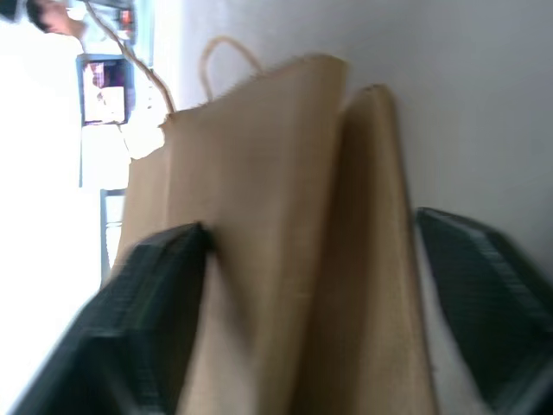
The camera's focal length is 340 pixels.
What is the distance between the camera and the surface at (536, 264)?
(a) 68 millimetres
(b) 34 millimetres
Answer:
a
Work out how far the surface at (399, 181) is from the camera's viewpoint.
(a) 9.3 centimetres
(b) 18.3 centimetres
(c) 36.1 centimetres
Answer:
a
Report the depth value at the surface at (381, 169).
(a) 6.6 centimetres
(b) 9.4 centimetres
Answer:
b
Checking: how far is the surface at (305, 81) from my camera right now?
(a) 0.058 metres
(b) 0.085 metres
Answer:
b
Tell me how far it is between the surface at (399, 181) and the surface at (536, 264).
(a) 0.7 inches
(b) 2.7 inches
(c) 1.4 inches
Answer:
c
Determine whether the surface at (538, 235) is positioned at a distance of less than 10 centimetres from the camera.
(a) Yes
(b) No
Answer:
a
